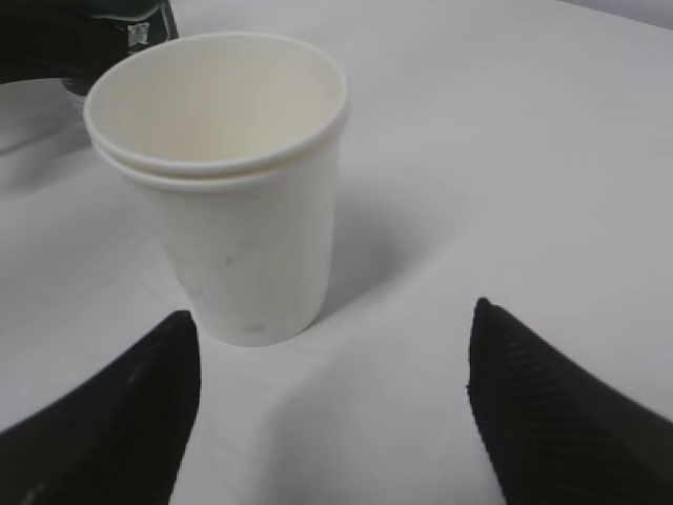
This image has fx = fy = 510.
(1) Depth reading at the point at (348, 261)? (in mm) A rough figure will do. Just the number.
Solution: 222
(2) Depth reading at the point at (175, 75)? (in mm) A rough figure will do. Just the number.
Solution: 159
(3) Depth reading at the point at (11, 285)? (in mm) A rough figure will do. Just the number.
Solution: 218
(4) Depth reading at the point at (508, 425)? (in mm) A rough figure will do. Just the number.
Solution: 99
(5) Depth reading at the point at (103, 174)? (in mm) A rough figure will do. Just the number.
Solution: 274
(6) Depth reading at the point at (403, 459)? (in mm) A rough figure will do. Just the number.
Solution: 159
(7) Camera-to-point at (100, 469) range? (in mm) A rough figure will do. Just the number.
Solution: 72
